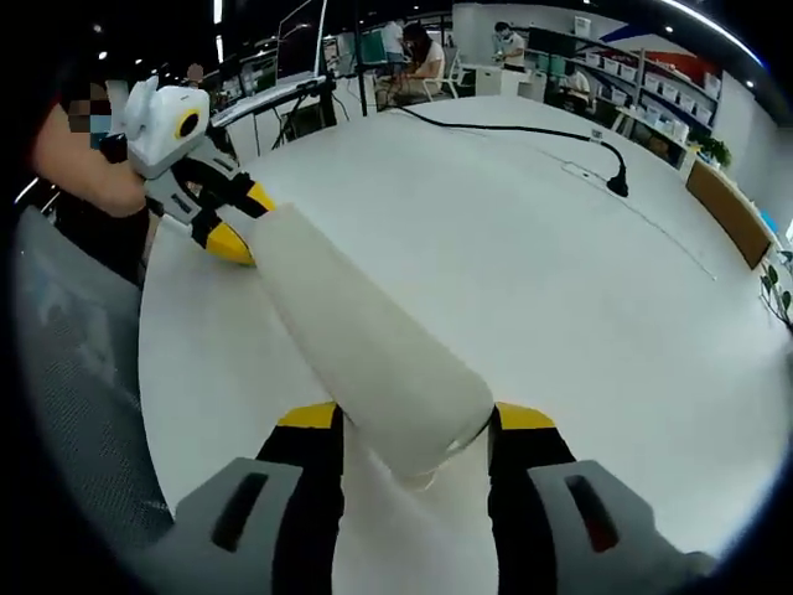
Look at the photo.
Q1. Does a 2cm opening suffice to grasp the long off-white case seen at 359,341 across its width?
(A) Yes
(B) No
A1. B

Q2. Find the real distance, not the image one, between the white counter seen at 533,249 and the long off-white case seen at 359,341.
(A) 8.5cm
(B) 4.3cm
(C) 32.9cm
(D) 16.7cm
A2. D

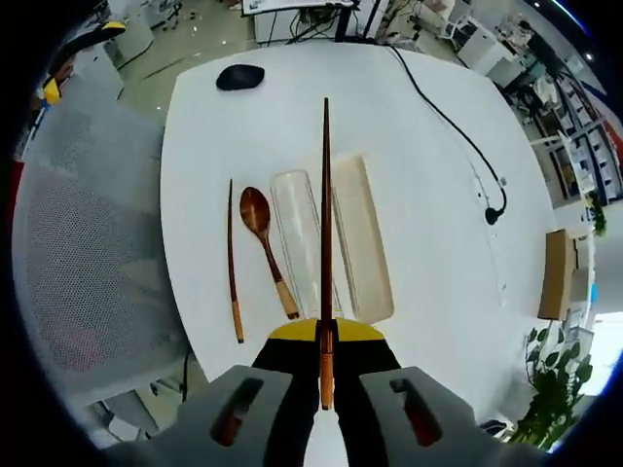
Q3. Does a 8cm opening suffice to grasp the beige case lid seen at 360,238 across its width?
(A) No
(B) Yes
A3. B

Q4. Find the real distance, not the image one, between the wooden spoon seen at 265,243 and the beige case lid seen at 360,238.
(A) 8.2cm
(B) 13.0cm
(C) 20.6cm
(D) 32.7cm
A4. B

